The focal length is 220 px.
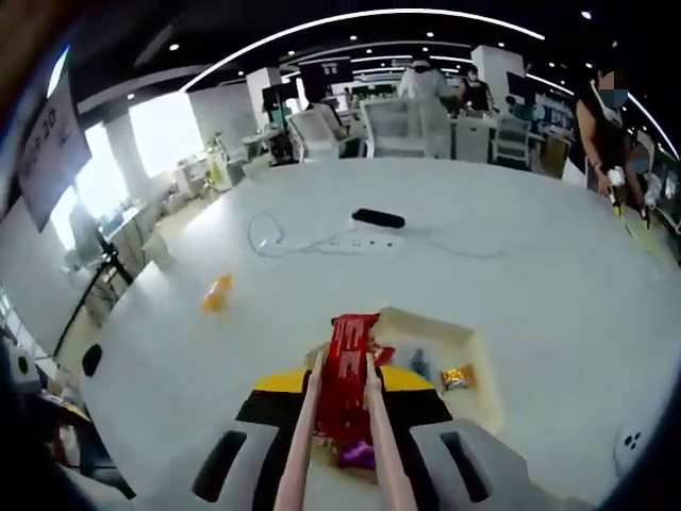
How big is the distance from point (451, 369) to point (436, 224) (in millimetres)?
323

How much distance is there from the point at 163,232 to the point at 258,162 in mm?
3103

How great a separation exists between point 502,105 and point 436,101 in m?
2.476

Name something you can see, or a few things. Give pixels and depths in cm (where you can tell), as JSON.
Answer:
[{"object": "power strip", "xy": [362, 242], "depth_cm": 44.0}, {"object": "small orange packet", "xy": [217, 294], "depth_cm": 35.9}, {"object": "cream tray", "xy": [468, 341], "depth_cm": 23.0}, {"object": "white table", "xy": [532, 276], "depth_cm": 30.0}, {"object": "white cable", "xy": [301, 249]}, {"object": "red wrapped snack", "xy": [348, 373], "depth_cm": 12.6}]

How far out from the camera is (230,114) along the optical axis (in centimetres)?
429.6

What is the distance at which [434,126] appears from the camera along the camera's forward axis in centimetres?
136.1

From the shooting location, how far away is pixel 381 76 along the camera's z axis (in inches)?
185.34

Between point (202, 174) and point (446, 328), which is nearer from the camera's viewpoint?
point (446, 328)

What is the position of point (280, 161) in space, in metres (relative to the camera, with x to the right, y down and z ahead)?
(-1.139, -1.846, 3.681)

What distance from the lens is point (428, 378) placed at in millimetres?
213

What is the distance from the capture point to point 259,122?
4.925 m

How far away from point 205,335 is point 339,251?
289mm

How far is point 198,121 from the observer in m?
3.574

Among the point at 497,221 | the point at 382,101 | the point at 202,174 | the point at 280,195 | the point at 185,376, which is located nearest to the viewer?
the point at 185,376

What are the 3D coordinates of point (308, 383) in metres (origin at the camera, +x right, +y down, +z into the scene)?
(-0.016, 0.053, 0.090)

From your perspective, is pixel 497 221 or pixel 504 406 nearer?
pixel 504 406

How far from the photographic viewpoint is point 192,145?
3.614 meters

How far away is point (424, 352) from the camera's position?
0.785 feet
